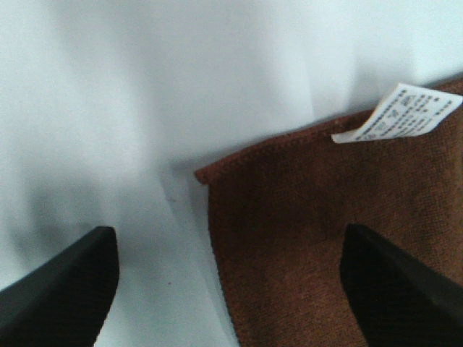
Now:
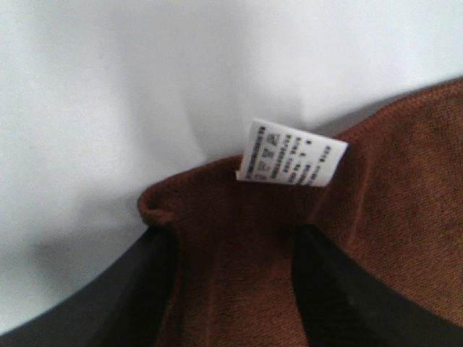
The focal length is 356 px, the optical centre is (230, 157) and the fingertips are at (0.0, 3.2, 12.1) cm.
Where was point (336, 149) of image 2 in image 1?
[455, 102]
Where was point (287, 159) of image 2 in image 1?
[408, 116]
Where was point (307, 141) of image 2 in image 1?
[435, 98]
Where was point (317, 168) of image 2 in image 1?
[429, 121]
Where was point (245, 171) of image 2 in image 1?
[360, 133]
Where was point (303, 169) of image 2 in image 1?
[416, 123]
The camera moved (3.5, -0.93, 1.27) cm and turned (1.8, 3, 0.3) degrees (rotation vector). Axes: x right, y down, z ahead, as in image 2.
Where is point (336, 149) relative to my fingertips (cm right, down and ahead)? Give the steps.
Match in image 1: (455, 102)
Lens distortion: small
Corrected for the turn = (455, 102) rotated by (-1.8, -3, -0.3) degrees = (429, 114)
Parallax in x = 429 - 336 = 93 px
Pixels from centre = 429 - 230 = 199 px
Depth = (focal length × move right - pixels from centre × move ahead) / parallax = (356 × 3.5 - 199 × 1.27) / 93 = (1246 - 252.73) / 93 = 993.27 / 93 = 10.7 cm
Right of the camera = (x - centre x) × depth / focal length = (336 - 230) × 10.7 / 356 = 3.2 cm
Down from the camera = (y - centre y) × depth / focal length = (149 - 157) × 10.7 / 356 = -0.2 cm
Offset = (right, down, depth) - fingertips = (3.2, -0.2, 10.7) - (0.0, 3.2, 12.1) = (3.2, -3.4, -1.4) cm
Between the fingers? no
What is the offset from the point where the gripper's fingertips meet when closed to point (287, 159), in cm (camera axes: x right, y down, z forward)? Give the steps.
Match in image 1: (408, 116)
Lens distortion: small
Corrected for the turn = (408, 116) rotated by (-1.8, -3, -0.3) degrees = (385, 127)
Parallax in x = 385 - 287 = 98 px
Pixels from centre = 385 - 230 = 155 px
Depth = (focal length × move right - pixels from centre × move ahead) / parallax = (356 × 3.5 - 155 × 1.27) / 98 = (1246 - 196.85) / 98 = 1049.15 / 98 = 10.7 cm
Right of the camera = (x - centre x) × depth / focal length = (287 - 230) × 10.7 / 356 = 1.7 cm
Down from the camera = (y - centre y) × depth / focal length = (159 - 157) × 10.7 / 356 = 0.1 cm
Offset = (right, down, depth) - fingertips = (1.7, 0.1, 10.7) - (0.0, 3.2, 12.1) = (1.7, -3.1, -1.4) cm
Between the fingers? no
